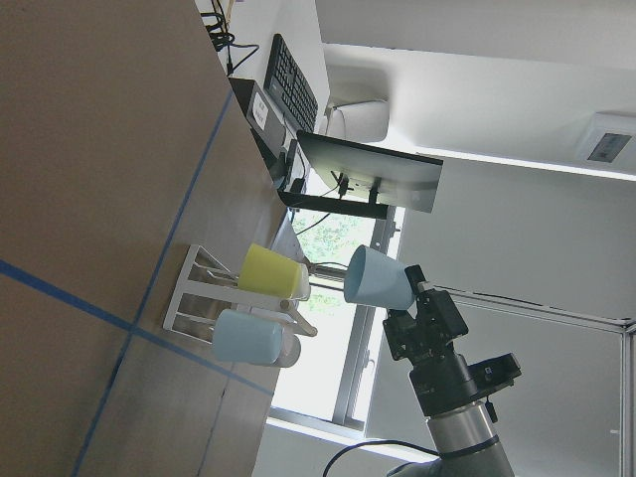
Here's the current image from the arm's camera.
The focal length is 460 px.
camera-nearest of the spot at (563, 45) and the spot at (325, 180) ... The spot at (325, 180)
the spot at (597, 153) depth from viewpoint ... 2.42 m
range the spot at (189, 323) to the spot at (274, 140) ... 0.51 m
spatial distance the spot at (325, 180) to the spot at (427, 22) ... 1.36 m
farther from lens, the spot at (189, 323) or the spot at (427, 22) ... The spot at (427, 22)
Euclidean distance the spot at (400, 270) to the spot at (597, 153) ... 2.28 m
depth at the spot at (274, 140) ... 1.07 m
